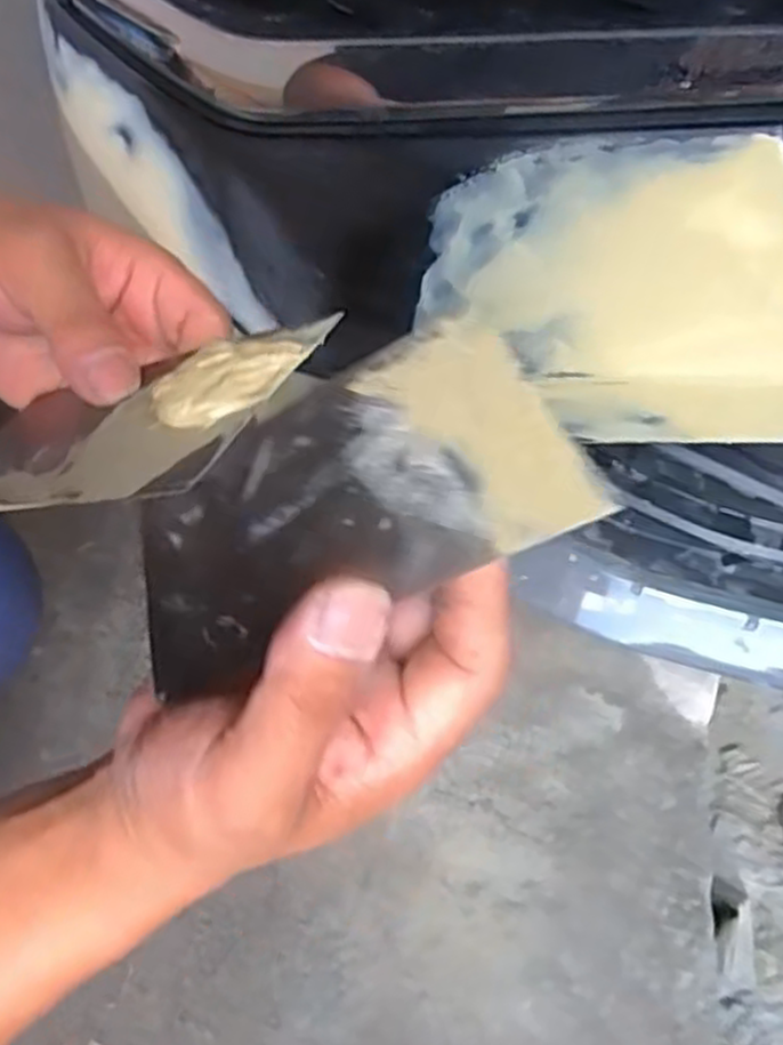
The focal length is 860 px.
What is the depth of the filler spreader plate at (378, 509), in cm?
24.1
